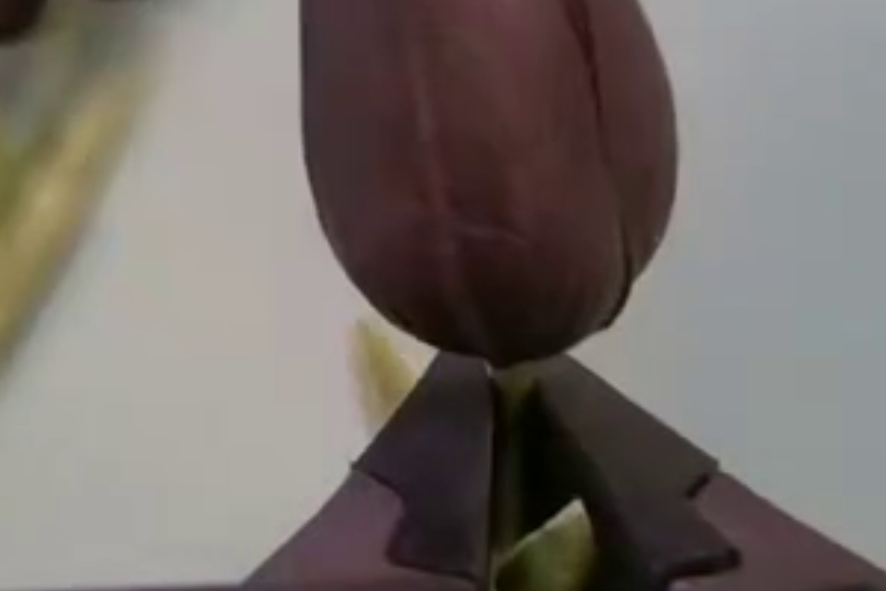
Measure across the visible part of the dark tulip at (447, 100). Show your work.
Physical size ≈ 3.2 cm
Opposite edges: (304, 135), (657, 49)
Size in the image = √((657 − 304)² + (135 − 49)²) = 363 px
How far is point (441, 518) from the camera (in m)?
0.07
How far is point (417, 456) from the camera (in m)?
0.08
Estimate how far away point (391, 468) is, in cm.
7.4
